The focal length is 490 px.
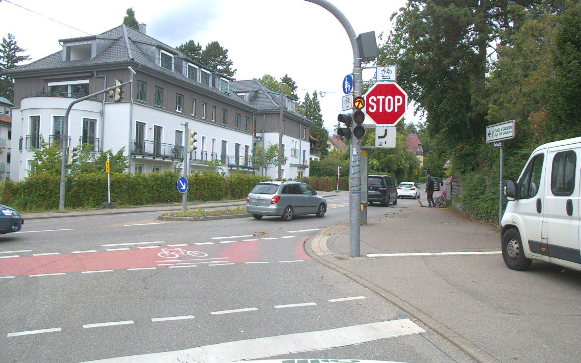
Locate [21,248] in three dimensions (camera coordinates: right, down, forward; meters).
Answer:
(-5.90, 1.44, 10.52)

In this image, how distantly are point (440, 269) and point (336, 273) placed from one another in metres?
1.95

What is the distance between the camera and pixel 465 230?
1465 centimetres

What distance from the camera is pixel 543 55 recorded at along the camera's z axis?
14.2 m

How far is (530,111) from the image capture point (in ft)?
47.9

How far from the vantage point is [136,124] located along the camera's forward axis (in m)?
37.0

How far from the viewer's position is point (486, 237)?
13095mm

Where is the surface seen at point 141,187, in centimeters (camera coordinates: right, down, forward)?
(-944, 53, 3006)

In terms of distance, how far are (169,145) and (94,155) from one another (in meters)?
7.58

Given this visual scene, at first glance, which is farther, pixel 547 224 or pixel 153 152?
pixel 153 152

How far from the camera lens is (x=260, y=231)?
14.5 m

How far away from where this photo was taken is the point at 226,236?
13.3 m

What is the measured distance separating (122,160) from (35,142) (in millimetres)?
7490

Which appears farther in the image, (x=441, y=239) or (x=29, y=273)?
(x=441, y=239)

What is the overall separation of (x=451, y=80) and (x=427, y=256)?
12.9 meters

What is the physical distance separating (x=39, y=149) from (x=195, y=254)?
3078 centimetres

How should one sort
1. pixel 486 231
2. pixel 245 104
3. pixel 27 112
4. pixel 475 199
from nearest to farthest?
pixel 486 231 → pixel 475 199 → pixel 27 112 → pixel 245 104

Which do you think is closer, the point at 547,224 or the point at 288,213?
the point at 547,224

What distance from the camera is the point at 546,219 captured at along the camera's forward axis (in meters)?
7.78

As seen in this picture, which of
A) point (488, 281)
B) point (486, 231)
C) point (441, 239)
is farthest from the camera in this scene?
point (486, 231)

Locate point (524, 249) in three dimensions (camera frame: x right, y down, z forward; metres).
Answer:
(4.07, 1.20, 8.67)

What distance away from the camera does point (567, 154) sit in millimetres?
7320

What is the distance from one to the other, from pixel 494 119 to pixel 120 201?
21540 millimetres
